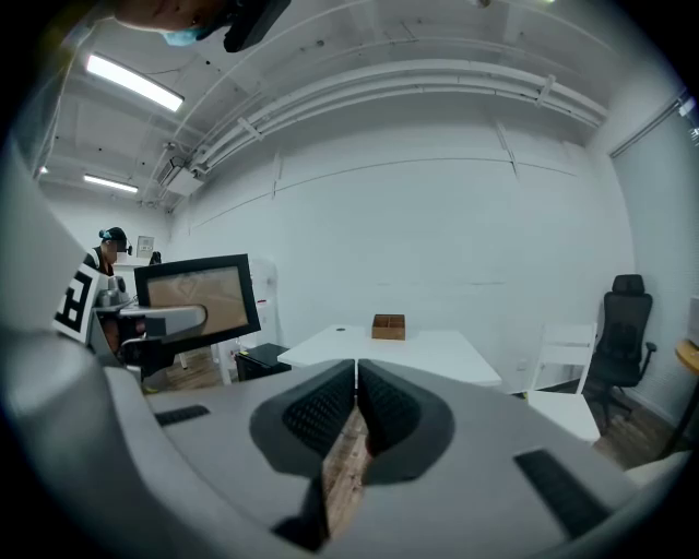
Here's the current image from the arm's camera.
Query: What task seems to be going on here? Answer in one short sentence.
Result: A gripper is facing a table with a box on it, perhaps to move toward the box.
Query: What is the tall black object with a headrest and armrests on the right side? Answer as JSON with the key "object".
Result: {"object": "office chair"}
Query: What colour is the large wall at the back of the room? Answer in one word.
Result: White
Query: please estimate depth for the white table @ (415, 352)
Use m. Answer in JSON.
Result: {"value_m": 0.74}
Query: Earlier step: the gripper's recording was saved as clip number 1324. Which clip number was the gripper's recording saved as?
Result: Clip number 1324
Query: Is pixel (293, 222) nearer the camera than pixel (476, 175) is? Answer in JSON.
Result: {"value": false}
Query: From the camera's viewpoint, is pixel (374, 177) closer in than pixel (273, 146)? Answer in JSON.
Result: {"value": true}
